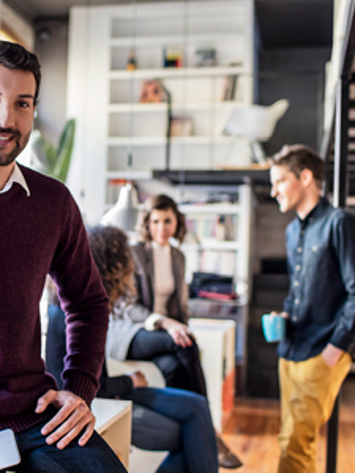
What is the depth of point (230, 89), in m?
7.91
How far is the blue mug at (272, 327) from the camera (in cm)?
298.2
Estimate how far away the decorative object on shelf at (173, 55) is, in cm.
832.0
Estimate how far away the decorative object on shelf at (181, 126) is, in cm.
820.3
